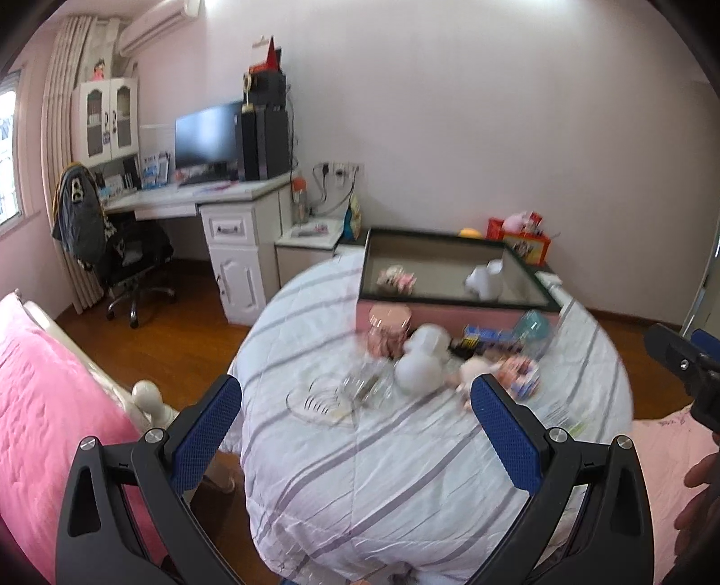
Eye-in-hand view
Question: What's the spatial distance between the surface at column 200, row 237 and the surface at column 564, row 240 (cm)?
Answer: Around 253.1cm.

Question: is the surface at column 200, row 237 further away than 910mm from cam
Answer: Yes.

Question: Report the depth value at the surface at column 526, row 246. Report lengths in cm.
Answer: It's roughly 123.2cm from the lens.

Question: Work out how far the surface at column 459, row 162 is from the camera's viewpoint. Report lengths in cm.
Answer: Estimated at 128.6cm.

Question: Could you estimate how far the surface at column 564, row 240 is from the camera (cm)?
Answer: Around 134.5cm.

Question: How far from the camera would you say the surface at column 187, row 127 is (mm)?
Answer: Looks like 1246mm.

